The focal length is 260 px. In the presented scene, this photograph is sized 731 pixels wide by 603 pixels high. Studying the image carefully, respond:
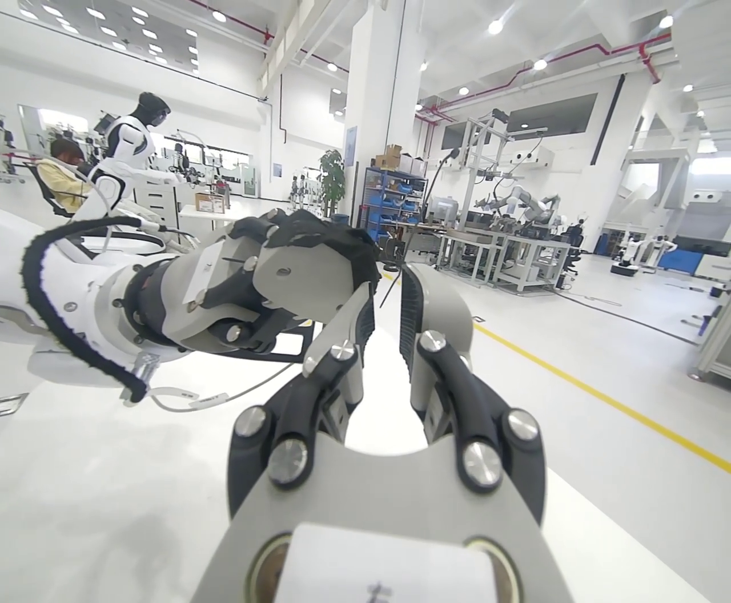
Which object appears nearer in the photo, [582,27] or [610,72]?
[582,27]

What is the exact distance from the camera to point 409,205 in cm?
513.7

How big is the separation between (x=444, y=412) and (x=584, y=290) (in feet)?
17.601

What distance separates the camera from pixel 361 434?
0.378 meters

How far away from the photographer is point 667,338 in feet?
9.361

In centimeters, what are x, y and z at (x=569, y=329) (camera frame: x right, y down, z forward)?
(190.4, 49.9, 266.0)

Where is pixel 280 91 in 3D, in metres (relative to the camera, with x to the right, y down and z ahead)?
(-2.529, -4.487, 5.989)

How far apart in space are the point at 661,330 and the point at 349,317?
176.47 inches

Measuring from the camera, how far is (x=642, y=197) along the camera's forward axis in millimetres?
5294

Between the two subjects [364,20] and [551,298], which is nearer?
[551,298]

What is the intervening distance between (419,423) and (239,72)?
8.154m

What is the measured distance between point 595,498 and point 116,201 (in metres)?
3.494

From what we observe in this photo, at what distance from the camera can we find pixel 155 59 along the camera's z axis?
16.424 feet

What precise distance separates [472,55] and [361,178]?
346.9cm

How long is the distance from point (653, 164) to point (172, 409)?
309.49 inches

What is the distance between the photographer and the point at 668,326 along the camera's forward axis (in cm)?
319.2

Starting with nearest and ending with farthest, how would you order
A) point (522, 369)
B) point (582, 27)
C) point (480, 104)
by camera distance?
1. point (522, 369)
2. point (582, 27)
3. point (480, 104)

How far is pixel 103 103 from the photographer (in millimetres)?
4579

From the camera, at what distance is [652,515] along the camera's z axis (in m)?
0.984

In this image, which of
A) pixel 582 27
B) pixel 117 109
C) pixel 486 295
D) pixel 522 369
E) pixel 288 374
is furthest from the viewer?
pixel 117 109

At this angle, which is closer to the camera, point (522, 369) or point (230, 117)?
point (522, 369)

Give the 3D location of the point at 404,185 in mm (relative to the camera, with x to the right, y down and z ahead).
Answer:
(334, -1939, 5119)

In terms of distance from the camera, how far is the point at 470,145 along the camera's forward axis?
399.9 centimetres
